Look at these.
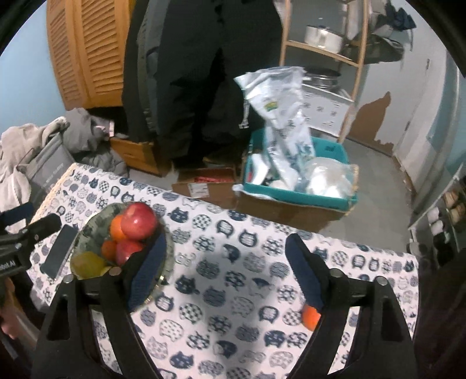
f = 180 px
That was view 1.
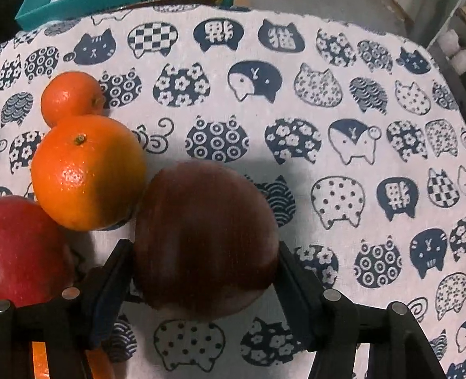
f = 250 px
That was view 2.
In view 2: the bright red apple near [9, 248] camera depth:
7 centimetres
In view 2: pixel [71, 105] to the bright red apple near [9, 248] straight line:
9 centimetres
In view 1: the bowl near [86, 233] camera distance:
35 centimetres
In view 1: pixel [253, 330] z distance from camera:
24 centimetres
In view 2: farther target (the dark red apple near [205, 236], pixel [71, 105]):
pixel [71, 105]
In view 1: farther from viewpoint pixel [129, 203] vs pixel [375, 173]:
pixel [375, 173]
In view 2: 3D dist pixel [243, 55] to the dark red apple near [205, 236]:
15 centimetres
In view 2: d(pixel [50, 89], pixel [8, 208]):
8 centimetres
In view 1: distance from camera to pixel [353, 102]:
47 centimetres
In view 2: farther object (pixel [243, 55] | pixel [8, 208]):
pixel [243, 55]
